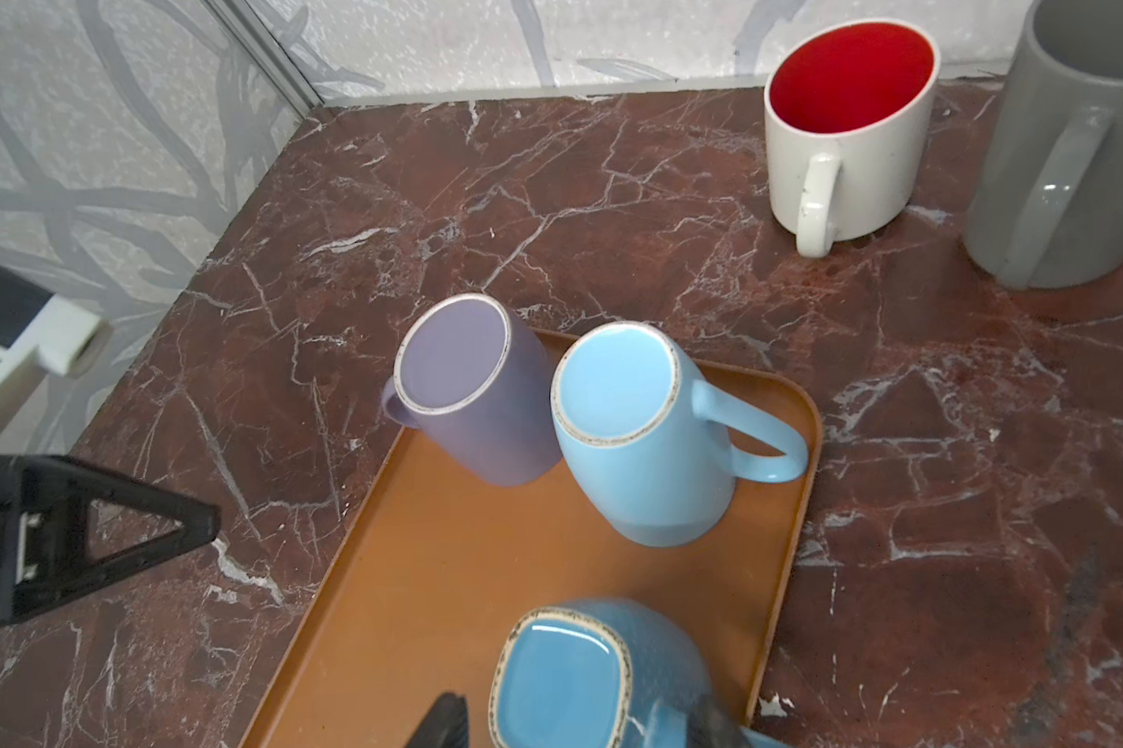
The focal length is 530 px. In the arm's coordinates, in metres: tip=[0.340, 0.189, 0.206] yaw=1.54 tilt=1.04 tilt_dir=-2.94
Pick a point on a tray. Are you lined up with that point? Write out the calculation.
Tray: at (459, 552)
Spot straight below the gripper: (714, 732)
Error right in the picture: about -0.146 m
Error up in the picture: about 0.095 m
Picture right, in the arm's axes = (cos(yaw), sin(yaw)) = (cos(1.54), sin(1.54)) = (0.031, 1.000)
Picture up, in the arm's axes = (-sin(yaw), cos(yaw)) = (-1.000, 0.031)
Move = error right * picture right + error up * picture up = -0.146 * (0.031, 1.000) + 0.095 * (-1.000, 0.031) = (-0.100, -0.143) m
New position = tip + move = (0.340, 0.189) + (-0.100, -0.143) = (0.240, 0.046) m
Length of the move = sqrt((-0.100)^2 + (-0.143)^2) = 0.174 m
Lined up (within 0.02 m)? 0.174 >= 0.02, so no
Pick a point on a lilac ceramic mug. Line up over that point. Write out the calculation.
Lilac ceramic mug: at (470, 384)
Spot straight below the gripper: (714, 732)
Error right in the picture: about -0.093 m
Error up in the picture: about 0.148 m
Picture right, in the arm's axes = (cos(yaw), sin(yaw)) = (cos(1.54), sin(1.54)) = (0.031, 1.000)
Picture up, in the arm's axes = (-sin(yaw), cos(yaw)) = (-1.000, 0.031)
Move = error right * picture right + error up * picture up = -0.093 * (0.031, 1.000) + 0.148 * (-1.000, 0.031) = (-0.151, -0.088) m
New position = tip + move = (0.340, 0.189) + (-0.151, -0.088) = (0.189, 0.101) m
Length of the move = sqrt((-0.151)^2 + (-0.088)^2) = 0.175 m
Already lined up (within 0.02 m)? 0.175 >= 0.02, so no
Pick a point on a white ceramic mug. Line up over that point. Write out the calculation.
White ceramic mug: at (849, 91)
Spot straight below the gripper: (714, 732)
Error right in the picture: about 0.132 m
Error up in the picture: about 0.314 m
Picture right, in the arm's axes = (cos(yaw), sin(yaw)) = (cos(1.54), sin(1.54)) = (0.031, 1.000)
Picture up, in the arm's axes = (-sin(yaw), cos(yaw)) = (-1.000, 0.031)
Move = error right * picture right + error up * picture up = 0.132 * (0.031, 1.000) + 0.314 * (-1.000, 0.031) = (-0.310, 0.142) m
New position = tip + move = (0.340, 0.189) + (-0.310, 0.142) = (0.030, 0.331) m
Length of the move = sqrt((-0.310)^2 + 0.142^2) = 0.341 m
Already lined up (within 0.02 m)? 0.341 >= 0.02, so no
